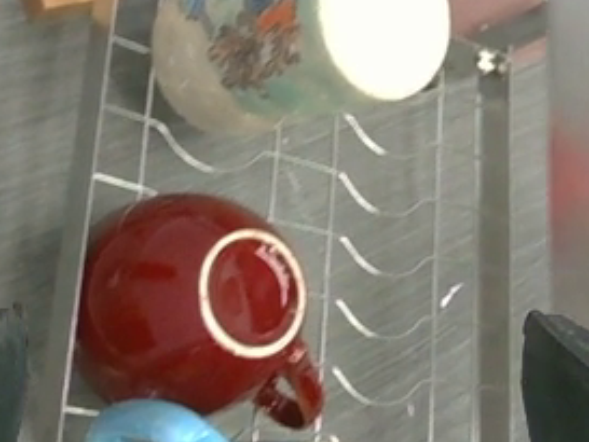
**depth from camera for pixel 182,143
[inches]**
21.7

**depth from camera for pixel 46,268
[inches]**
19.3

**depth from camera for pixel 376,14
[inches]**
15.7

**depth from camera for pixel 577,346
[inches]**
4.9

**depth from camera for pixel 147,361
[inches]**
16.1

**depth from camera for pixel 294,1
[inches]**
15.6

